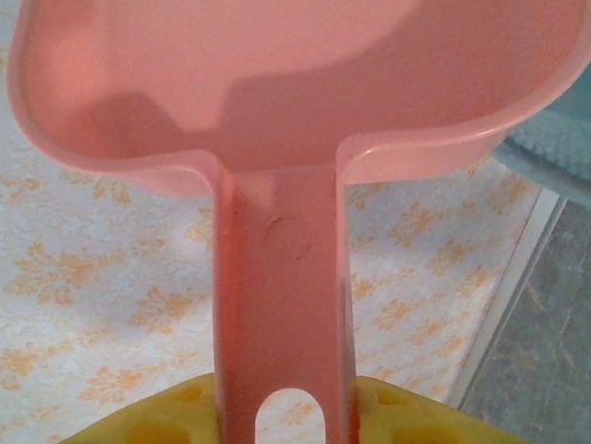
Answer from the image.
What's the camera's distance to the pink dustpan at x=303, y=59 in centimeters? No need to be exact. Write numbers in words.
Thirteen centimetres.
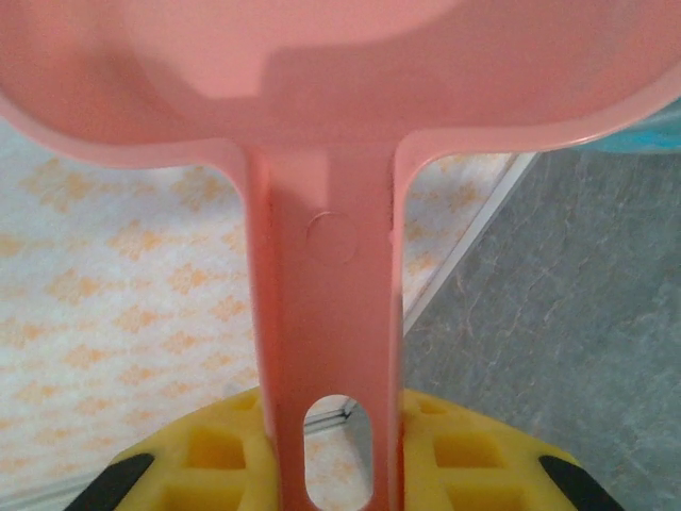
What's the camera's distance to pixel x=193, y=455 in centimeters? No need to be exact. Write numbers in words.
Seven centimetres.
